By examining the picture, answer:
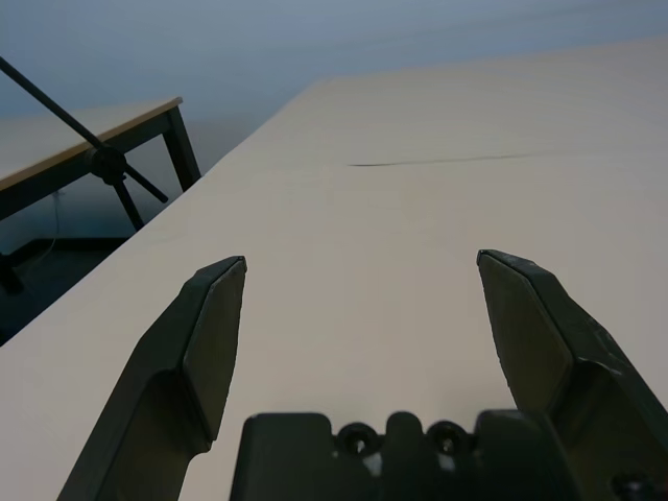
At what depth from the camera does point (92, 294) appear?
30.8 cm

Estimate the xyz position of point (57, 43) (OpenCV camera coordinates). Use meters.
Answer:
(-0.866, -0.656, 1.290)

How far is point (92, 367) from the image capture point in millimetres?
238

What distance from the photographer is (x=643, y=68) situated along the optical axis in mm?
608

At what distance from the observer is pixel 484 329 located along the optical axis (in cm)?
22.0

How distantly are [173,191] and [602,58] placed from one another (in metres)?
1.455

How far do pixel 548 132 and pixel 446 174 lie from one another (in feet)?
0.499

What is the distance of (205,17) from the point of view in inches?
43.35

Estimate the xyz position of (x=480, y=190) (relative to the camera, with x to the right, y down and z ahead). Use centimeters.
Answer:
(12.9, -5.4, 36.2)

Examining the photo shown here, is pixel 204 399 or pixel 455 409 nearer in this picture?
pixel 204 399

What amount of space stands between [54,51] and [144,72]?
1.080 feet

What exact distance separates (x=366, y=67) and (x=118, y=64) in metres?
0.801

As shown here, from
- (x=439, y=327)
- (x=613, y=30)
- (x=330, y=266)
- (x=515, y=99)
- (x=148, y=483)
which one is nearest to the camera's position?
(x=148, y=483)

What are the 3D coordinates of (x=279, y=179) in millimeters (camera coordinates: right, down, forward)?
(-60, -81, 462)

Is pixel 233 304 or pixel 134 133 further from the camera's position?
pixel 134 133

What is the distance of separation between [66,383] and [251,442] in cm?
22.0

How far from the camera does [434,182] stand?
1.285 feet

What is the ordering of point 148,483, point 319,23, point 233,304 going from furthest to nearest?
1. point 319,23
2. point 233,304
3. point 148,483

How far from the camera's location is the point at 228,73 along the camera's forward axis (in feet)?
3.843

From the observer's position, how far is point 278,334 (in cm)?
24.1

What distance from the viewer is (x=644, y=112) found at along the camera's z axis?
462 millimetres

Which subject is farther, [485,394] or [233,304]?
[485,394]

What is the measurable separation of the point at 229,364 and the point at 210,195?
0.373m
